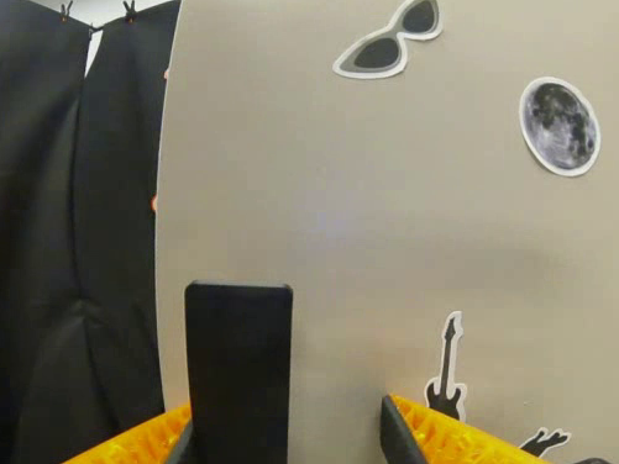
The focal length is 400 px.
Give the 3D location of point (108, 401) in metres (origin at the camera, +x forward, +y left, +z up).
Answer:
(0.891, 0.532, -0.518)

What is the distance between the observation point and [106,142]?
92.8 centimetres

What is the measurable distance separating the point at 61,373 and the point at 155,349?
0.969ft

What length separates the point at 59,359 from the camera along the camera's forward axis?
0.857 meters

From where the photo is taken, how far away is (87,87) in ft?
3.166

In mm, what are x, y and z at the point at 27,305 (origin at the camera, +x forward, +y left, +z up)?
(836, 717, -214)

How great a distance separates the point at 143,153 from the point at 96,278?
14.86 inches

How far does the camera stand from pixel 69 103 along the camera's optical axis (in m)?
0.937

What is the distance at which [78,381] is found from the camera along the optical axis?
2.833ft

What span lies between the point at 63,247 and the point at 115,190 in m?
0.226

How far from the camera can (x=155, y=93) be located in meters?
0.901

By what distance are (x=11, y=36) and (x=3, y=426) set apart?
1180 mm

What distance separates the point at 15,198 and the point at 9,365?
1.623 feet

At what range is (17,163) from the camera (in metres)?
0.811

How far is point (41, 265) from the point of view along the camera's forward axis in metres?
0.869

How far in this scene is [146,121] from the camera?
90.2 cm

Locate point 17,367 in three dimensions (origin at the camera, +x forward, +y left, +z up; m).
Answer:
(0.787, 0.748, -0.399)

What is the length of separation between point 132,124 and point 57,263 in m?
0.454
